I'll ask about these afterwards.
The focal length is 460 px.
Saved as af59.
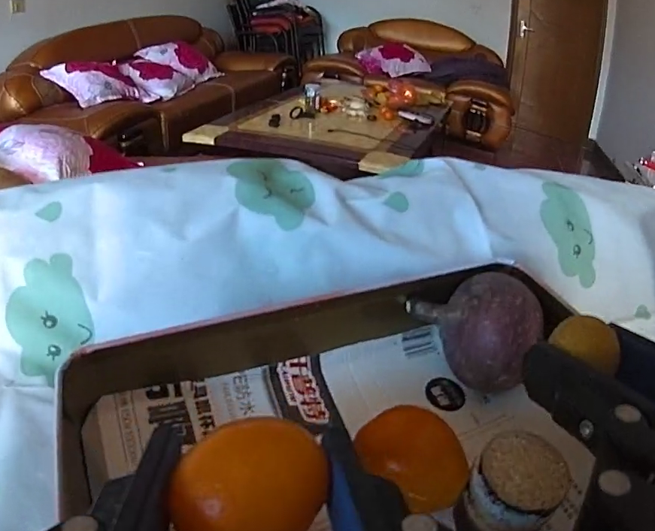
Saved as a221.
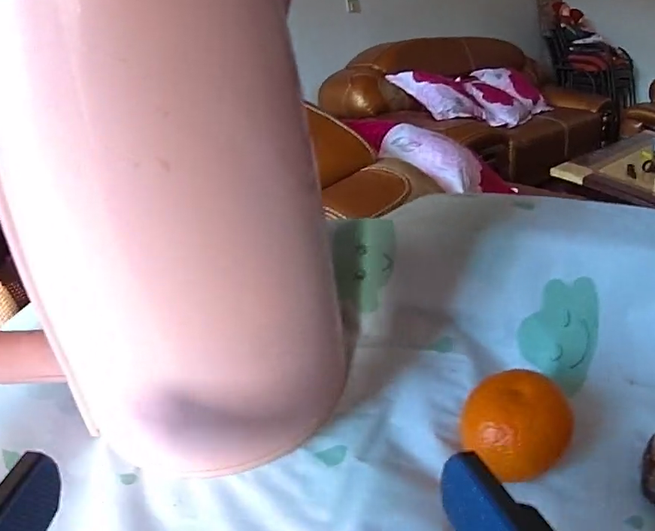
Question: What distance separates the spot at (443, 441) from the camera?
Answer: 0.18 m

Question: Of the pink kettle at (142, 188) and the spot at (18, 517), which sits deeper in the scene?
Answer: the pink kettle at (142, 188)

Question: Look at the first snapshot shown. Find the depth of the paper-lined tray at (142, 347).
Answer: 0.15 m

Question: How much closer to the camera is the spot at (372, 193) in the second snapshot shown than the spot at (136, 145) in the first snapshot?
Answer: 0.94 m

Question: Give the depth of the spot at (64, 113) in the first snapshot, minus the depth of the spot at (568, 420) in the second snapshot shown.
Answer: 1.63 m

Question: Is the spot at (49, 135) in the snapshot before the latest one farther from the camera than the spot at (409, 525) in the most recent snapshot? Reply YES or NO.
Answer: YES

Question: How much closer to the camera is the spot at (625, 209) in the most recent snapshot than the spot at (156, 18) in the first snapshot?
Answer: 2.56 m

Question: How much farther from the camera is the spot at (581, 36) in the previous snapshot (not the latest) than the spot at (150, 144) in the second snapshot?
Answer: 3.22 m

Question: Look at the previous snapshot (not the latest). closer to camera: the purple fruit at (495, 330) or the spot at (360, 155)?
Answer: the purple fruit at (495, 330)

